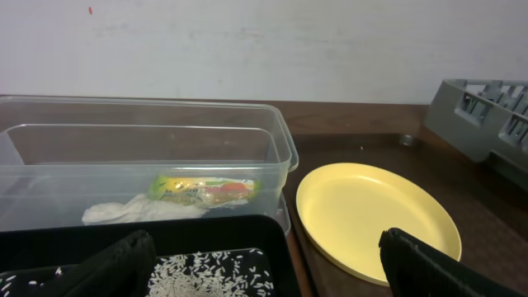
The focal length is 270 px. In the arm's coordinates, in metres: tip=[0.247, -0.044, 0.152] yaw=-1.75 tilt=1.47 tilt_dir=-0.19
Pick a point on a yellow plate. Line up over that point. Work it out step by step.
Yellow plate: at (358, 200)
Spot straight below the gripper: below the image
Offset right in the image ≈ 0.139 m
Offset up in the image ≈ 0.199 m
Image right, in the arm's axes = (cos(yaw), sin(yaw)) = (cos(-1.75), sin(-1.75)) = (-0.178, -0.984)
Image up, in the arm's axes = (-sin(yaw), cos(yaw)) = (0.984, -0.178)
Move = offset right × image right + offset up × image up = 0.139 × (-0.178, -0.984) + 0.199 × (0.984, -0.178) = (0.171, -0.172) m
New position = tip + move = (0.247, -0.044) + (0.171, -0.172) = (0.418, -0.216) m
Distance to move = √(0.171² + (-0.172)²) = 0.243 m
Lined up before moving (within 0.02 m)? 0.243 ≥ 0.02, so no
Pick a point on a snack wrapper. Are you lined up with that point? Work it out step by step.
Snack wrapper: at (202, 192)
Spot straight below the gripper: below the image
Offset right in the image ≈ -0.057 m
Offset up in the image ≈ 0.167 m
Image right, in the arm's axes = (cos(yaw), sin(yaw)) = (cos(-1.75), sin(-1.75)) = (-0.178, -0.984)
Image up, in the arm's axes = (-sin(yaw), cos(yaw)) = (0.984, -0.178)
Move = offset right × image right + offset up × image up = -0.057 × (-0.178, -0.984) + 0.167 × (0.984, -0.178) = (0.174, 0.026) m
New position = tip + move = (0.247, -0.044) + (0.174, 0.026) = (0.421, -0.018) m
Distance to move = √(0.174² + 0.026²) = 0.176 m
Lined up (within 0.02 m)? 0.176 ≥ 0.02, so no
